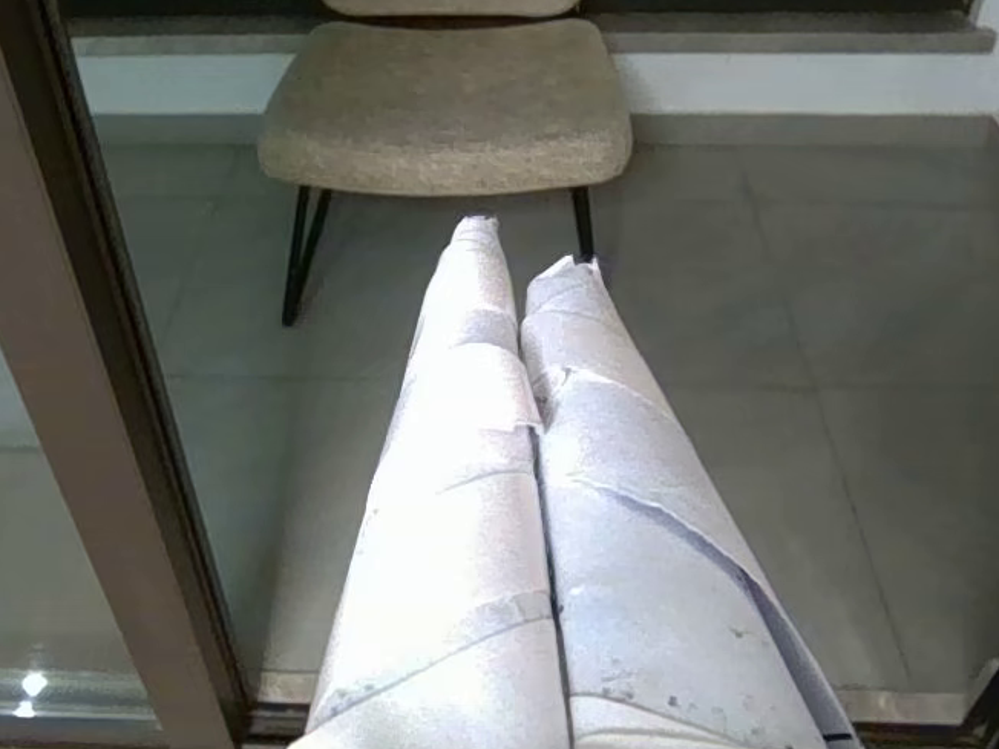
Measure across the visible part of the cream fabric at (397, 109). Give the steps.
Real size ≈ 63.0 cm
Opposite edges: (266, 111), (625, 106)
Apparent size = √((625 - 266)² + (111 - 106)²) = 359 px
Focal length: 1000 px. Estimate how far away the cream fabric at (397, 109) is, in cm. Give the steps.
Depth = focal length · real size / apparent size = 1000 · 63.0 / 359 = 175.5 cm
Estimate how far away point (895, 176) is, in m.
2.164
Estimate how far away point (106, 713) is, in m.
1.267
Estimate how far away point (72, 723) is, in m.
1.270
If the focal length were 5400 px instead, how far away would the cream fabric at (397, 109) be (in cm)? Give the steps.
Depth = focal length · real size / apparent size = 5400 · 63.0 / 359 = 947.6 cm
